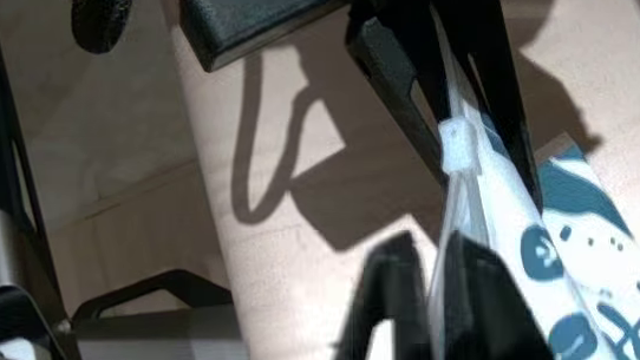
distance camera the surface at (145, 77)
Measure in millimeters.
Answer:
approximately 1416 millimeters
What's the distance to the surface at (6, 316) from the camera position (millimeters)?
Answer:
approximately 470 millimeters
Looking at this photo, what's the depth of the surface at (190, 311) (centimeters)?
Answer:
approximately 92.5 centimeters
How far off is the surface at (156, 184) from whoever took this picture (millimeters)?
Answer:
approximately 1318 millimeters
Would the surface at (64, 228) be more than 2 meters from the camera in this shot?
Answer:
nope
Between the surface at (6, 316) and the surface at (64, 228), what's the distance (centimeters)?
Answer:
approximately 90.2 centimeters
